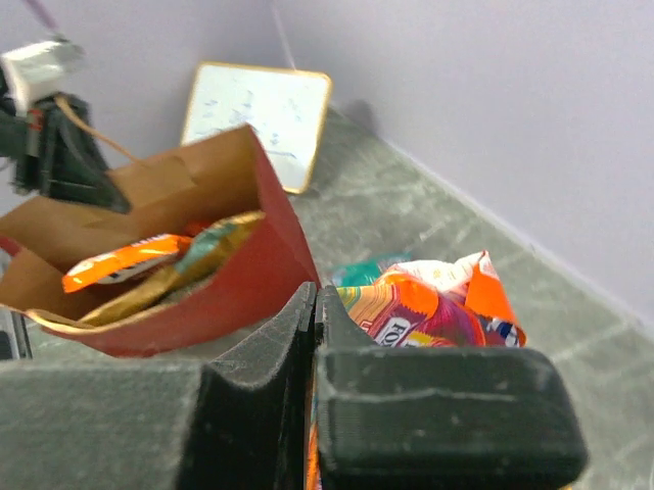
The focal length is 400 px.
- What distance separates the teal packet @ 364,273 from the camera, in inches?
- 23.3 in
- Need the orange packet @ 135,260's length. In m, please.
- 0.140 m
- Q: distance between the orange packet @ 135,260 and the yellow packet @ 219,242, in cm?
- 8.8 cm
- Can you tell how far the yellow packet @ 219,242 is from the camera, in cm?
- 45.5 cm
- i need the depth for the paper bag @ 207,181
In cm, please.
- 46.3 cm
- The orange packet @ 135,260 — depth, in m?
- 0.413 m
